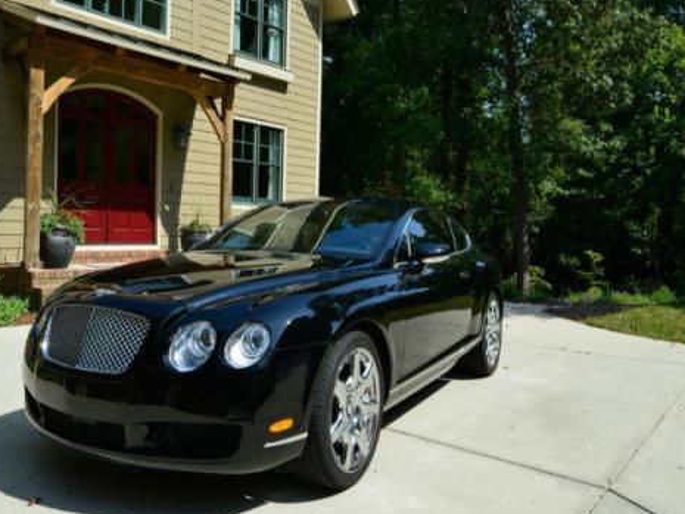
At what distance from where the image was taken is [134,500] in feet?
9.31

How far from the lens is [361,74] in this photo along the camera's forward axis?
679 inches

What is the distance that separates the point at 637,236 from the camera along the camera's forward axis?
18313mm

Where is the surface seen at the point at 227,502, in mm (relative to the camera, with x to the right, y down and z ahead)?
(-534, 1140, 2853)

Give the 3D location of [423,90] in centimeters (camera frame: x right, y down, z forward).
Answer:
(219, -451, 1634)

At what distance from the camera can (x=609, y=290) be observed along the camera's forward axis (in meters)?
12.2

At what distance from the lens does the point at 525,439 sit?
383 centimetres

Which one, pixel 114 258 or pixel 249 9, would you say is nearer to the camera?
pixel 114 258

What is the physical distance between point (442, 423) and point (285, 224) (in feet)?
5.62

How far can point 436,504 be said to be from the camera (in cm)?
292

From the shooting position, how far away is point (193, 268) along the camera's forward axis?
3407 mm

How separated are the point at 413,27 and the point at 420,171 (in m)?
5.46

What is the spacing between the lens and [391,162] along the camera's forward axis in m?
18.1

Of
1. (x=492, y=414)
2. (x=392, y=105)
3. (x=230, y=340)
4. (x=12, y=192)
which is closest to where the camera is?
(x=230, y=340)

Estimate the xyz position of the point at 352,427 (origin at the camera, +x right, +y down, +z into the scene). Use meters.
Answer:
(0.05, 0.86, 3.10)

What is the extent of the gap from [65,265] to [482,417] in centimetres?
602

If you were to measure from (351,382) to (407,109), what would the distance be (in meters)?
14.7

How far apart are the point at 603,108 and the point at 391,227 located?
9998mm

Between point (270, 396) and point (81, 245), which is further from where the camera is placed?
point (81, 245)

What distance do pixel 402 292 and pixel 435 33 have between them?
10.5 metres

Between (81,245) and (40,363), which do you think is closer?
(40,363)

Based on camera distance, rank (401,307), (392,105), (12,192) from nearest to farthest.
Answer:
1. (401,307)
2. (12,192)
3. (392,105)

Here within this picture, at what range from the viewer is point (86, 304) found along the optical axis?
9.47ft
